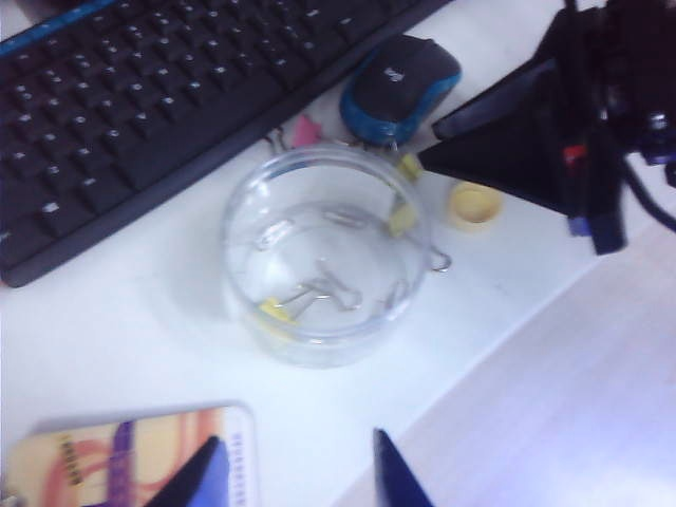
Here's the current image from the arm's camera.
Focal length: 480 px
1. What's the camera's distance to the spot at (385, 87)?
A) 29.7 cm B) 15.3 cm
A
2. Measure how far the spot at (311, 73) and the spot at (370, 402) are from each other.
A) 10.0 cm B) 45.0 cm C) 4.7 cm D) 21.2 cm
D
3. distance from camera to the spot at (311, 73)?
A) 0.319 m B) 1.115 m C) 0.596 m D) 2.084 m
A
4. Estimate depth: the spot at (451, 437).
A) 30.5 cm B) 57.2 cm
A
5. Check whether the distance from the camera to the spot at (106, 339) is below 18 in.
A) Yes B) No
A
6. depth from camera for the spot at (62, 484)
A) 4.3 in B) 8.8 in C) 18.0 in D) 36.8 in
B
